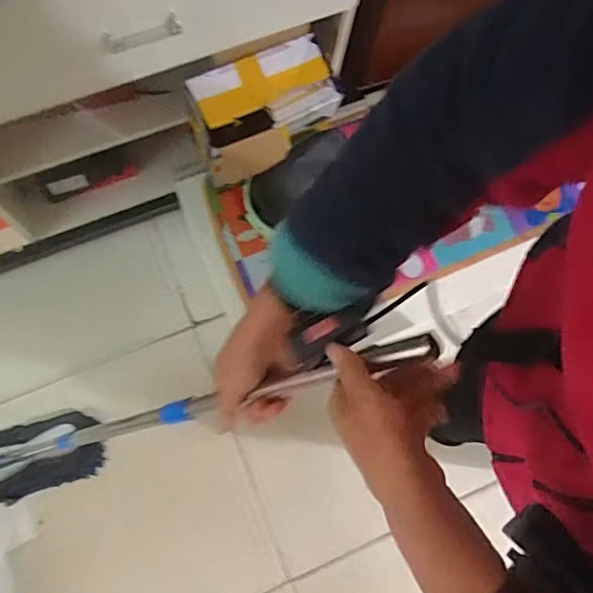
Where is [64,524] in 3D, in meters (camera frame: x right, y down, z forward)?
(-0.502, 0.488, 1.155)

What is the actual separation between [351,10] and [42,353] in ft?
3.333

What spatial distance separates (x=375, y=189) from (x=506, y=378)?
221mm

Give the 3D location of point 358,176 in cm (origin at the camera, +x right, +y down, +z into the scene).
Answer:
(4.5, -9.0, 39.6)

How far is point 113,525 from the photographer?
1197 millimetres

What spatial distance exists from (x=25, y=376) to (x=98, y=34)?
0.874 meters

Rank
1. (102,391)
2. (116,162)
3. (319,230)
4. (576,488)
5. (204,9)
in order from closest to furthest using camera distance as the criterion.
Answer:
(576,488), (319,230), (204,9), (116,162), (102,391)

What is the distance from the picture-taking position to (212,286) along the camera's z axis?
1.304 metres

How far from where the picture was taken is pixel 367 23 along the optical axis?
1235 mm

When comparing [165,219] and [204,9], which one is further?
[165,219]

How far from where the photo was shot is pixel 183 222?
1.276m

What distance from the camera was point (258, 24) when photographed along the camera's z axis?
32.74 inches

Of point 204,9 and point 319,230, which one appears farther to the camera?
point 204,9

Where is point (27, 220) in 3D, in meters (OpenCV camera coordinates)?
(-0.610, -0.172, 1.173)

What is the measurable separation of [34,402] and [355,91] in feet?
3.417

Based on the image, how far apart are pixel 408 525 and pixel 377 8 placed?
46.20 inches

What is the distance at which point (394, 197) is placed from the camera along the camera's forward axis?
0.402 metres

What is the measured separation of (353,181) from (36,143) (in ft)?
2.773

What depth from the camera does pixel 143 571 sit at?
1.194 meters

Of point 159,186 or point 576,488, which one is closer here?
point 576,488

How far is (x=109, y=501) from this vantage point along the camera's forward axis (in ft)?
3.946

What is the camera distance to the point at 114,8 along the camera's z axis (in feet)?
2.178

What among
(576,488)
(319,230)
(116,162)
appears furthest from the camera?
(116,162)
